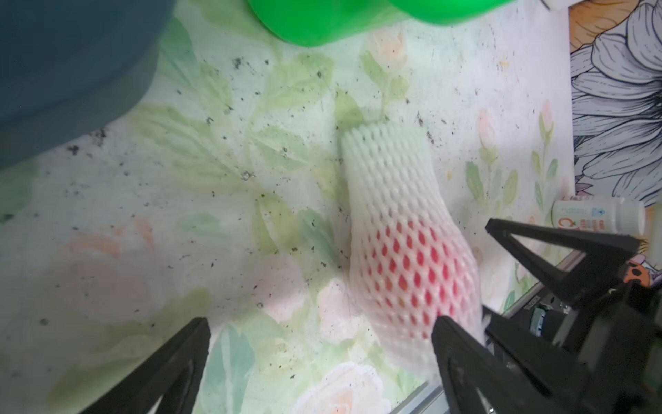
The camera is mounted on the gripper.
**Where does the red apple seen at (412,257) sit laterally compared with the fingertips (m)? Tell me briefly.**
Approximately 0.051 m to the right.

